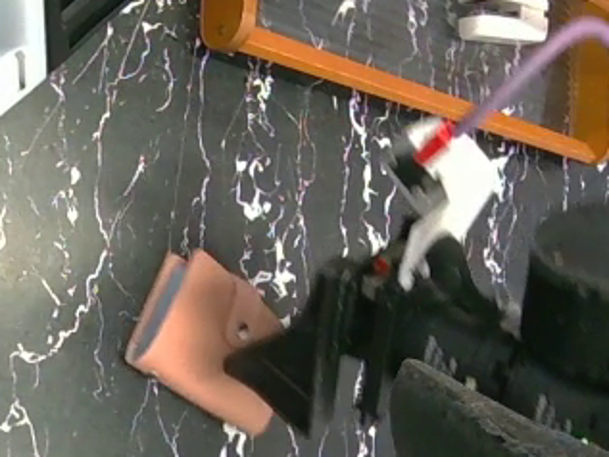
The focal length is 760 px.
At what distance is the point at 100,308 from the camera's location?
0.411 m

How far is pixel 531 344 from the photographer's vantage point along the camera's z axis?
342 mm

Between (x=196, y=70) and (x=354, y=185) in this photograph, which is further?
(x=354, y=185)

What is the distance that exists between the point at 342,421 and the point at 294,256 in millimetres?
127

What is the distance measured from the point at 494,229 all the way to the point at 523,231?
5.0 centimetres

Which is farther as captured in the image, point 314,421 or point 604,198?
point 604,198

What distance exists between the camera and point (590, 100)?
0.806 metres

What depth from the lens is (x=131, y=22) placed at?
0.441 metres

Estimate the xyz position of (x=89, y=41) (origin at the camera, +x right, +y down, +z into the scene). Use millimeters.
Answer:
(-122, -106, 419)

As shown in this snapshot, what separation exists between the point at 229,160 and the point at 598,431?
0.264m

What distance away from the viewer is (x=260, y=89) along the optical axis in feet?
1.686

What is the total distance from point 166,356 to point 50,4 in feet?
0.647

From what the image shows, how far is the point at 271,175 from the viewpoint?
1.692 ft

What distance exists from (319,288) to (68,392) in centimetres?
14.8

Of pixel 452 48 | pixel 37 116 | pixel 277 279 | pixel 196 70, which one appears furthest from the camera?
pixel 452 48

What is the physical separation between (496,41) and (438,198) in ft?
1.263

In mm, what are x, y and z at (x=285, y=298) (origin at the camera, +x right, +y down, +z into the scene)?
(-14, 48, 517)

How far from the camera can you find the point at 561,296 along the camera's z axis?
316 mm

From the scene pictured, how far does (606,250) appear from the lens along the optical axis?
31.5 centimetres

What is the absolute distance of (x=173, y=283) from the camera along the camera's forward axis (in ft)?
1.413

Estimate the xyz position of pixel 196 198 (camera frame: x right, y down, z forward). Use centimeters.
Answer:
(-6.7, -1.8, 46.7)

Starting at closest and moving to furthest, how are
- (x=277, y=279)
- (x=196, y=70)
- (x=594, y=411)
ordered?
(x=594, y=411) → (x=196, y=70) → (x=277, y=279)

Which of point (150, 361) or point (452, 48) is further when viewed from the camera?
point (452, 48)
